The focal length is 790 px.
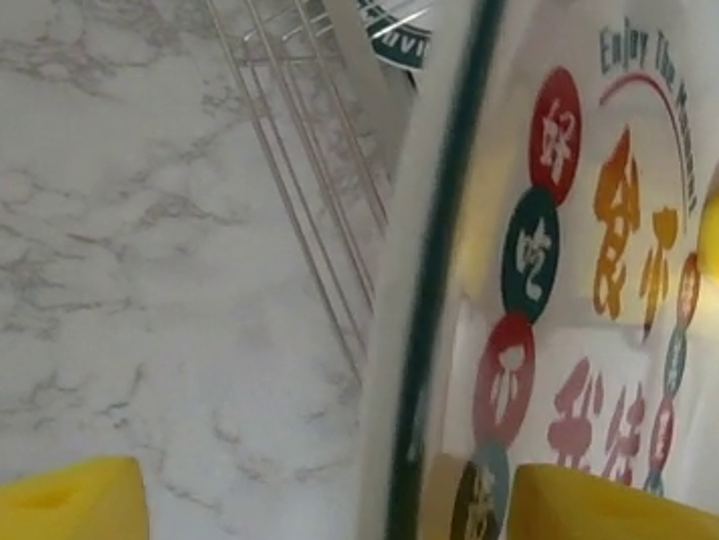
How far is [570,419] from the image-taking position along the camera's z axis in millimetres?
115

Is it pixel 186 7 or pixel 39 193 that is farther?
pixel 186 7

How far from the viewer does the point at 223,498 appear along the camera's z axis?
0.335m

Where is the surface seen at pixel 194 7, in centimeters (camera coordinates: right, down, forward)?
(-8.7, -13.9, 41.2)

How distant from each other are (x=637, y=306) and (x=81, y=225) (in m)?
0.246

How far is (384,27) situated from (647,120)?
0.375 metres

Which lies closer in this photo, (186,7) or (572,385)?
(572,385)

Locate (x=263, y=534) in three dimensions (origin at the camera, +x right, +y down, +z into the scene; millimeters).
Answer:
(-42, 116, 346)

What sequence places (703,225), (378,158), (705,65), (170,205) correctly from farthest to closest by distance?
1. (378,158)
2. (170,205)
3. (703,225)
4. (705,65)

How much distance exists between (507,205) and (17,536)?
60 mm

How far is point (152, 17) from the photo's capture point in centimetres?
38.5

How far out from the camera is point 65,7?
343 mm

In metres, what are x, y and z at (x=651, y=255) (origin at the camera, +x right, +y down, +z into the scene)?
(0.049, -0.002, 0.135)

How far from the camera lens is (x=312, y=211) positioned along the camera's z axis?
0.440 metres

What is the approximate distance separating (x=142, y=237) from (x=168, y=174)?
0.125 ft

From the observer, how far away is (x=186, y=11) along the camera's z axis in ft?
1.330

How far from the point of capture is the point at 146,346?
0.326m

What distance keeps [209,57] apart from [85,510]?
1.193 feet

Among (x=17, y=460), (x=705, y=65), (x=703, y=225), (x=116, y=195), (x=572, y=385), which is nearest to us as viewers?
(x=572, y=385)

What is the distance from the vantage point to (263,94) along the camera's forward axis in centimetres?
42.4

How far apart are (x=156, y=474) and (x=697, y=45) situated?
255 mm

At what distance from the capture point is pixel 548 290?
0.101 metres

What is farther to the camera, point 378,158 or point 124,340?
point 378,158
